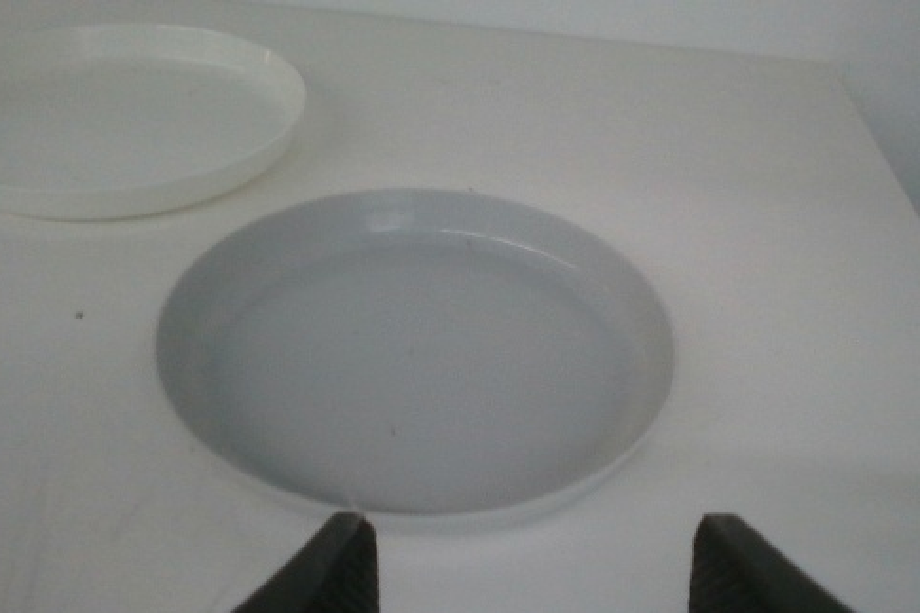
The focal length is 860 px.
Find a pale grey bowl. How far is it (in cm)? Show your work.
Pixel: (414, 352)
Edge pixels: (156, 352), (674, 352)
Apparent size = 674 - 156 = 518 px
Physical size ≈ 19.1 cm
Distance = focal length * physical size / apparent size = 860 * 19.1 / 518 = 31.7 cm
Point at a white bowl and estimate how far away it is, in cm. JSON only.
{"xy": [99, 116], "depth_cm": 44.2}
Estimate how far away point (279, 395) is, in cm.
31.0
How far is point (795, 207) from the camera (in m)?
0.44
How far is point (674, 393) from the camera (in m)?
0.33
